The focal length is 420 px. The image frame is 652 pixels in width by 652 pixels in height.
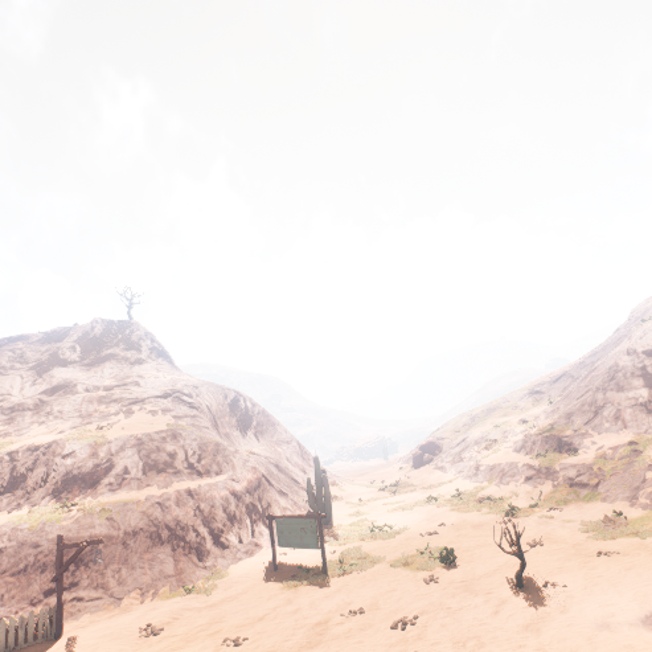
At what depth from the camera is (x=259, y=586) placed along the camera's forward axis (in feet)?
53.7

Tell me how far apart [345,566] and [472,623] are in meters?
7.23

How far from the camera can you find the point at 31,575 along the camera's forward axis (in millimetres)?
16272

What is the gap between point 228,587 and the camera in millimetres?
16694

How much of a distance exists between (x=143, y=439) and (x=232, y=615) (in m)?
13.3

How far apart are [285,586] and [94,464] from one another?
41.4ft

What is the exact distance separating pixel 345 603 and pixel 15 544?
43.2ft

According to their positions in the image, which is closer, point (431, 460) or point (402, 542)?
point (402, 542)

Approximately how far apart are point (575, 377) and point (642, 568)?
36137 mm

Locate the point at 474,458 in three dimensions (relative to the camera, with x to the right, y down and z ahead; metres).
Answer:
(13.30, 11.85, 37.01)

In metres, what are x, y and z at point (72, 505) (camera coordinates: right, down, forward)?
(-11.07, 7.94, 19.29)

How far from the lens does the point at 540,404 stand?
1766 inches

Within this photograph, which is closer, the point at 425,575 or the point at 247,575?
the point at 425,575

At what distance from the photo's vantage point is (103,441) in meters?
24.2

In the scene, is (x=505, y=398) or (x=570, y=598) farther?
(x=505, y=398)

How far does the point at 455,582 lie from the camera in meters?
13.3

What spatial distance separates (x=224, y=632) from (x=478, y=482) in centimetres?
2302

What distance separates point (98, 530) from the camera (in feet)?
59.3

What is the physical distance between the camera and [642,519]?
15786 mm

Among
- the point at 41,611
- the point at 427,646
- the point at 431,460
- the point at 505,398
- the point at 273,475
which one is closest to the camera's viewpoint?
the point at 427,646

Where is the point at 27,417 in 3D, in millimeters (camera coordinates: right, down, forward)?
(-20250, 6278, 30101)

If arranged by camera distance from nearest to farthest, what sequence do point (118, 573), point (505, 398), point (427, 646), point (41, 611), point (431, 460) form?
point (427, 646), point (41, 611), point (118, 573), point (431, 460), point (505, 398)

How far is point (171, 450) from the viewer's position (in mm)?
24612
